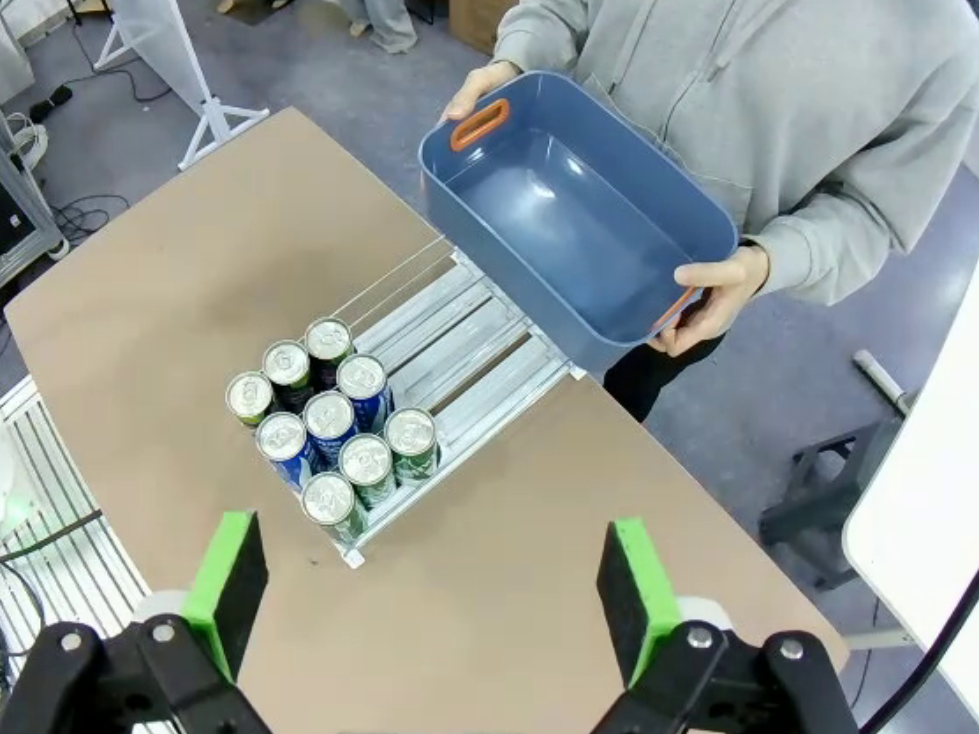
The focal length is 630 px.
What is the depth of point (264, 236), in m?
0.90
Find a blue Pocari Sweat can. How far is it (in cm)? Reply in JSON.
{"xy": [282, 433], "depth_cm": 62.1}
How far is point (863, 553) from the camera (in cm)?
67.8
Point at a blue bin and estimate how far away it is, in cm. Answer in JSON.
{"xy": [548, 189], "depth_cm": 67.8}
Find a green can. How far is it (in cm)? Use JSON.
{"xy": [411, 426], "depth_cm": 62.3}
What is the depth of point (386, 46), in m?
2.31
